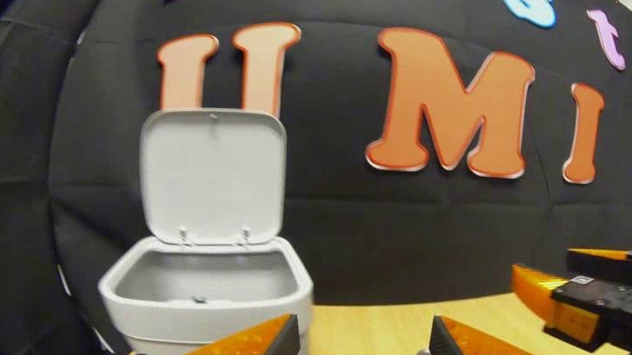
Question: Camera distance of the spot at pixel 369,84, in inches? No need to be exact.
Answer: Depth: 20 inches.

Question: Determine whether the spot at pixel 179,159 is positioned farther from the camera than the spot at pixel 137,177. Write 1 for yes and 0 for no.
Answer: 0

Question: Please compute the straight-line distance between the spot at pixel 179,159 and the spot at pixel 288,54. Use inches. No need to be exact.
Answer: About 12 inches apart.

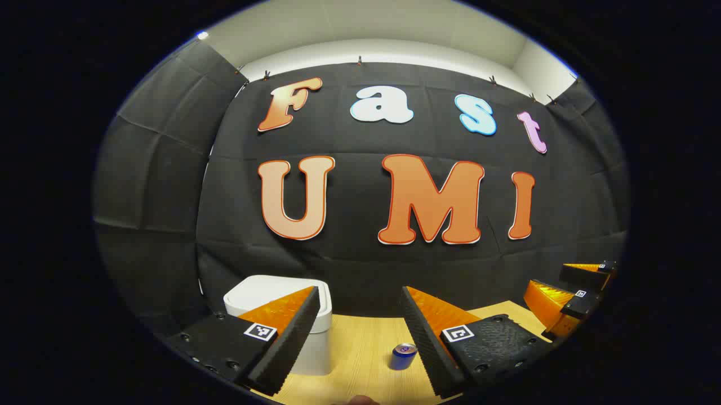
Question: Camera distance of the spot at pixel 468,199, in inches? No need to be exact.
Answer: Depth: 22 inches.

Question: Please compute the straight-line distance between the spot at pixel 468,199 and the spot at pixel 420,181. Use inches. No need to be exact.
Answer: About 8 inches apart.

